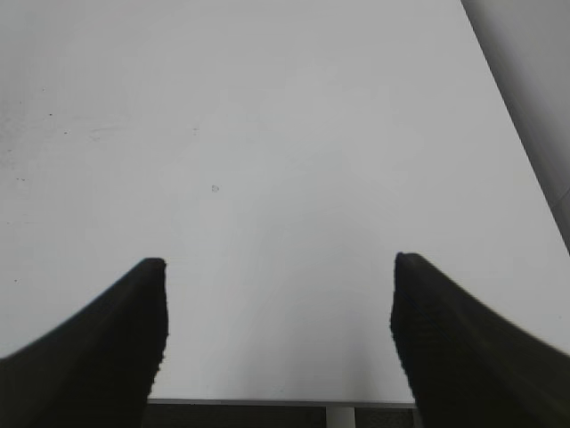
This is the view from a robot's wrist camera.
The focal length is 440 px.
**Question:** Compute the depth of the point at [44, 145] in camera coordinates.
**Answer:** approx. 0.434 m

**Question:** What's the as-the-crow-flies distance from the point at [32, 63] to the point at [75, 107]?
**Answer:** approx. 0.098 m

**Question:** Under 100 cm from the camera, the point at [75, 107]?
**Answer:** yes

